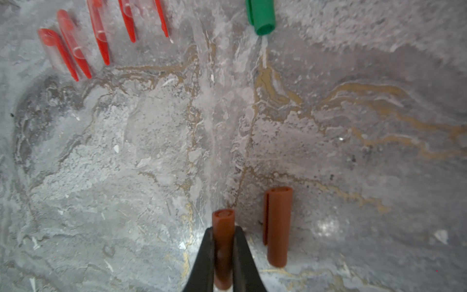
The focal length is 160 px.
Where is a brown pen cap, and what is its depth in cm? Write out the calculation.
Pixel: (273, 224)
Opposite edges: (263, 225), (289, 227)
Span in the image = sqrt((289 - 263)^2 + (227 - 225)^2) = 26 px
Real span: about 1.5 cm
Distance from the camera = focal length * real span / span in the image = 160 * 1.5 / 26 = 9.2 cm
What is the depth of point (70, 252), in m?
0.157
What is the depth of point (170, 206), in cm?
11.9
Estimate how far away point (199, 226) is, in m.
0.114
